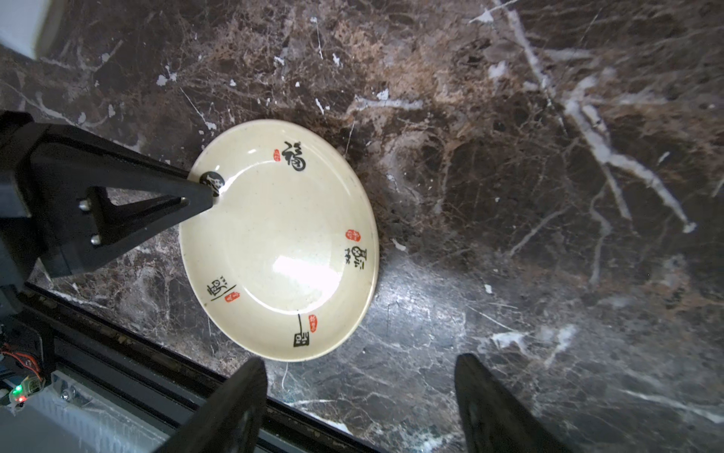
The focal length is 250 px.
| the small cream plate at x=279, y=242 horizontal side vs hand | Left. |
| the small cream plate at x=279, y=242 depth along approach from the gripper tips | 9.5 cm. |
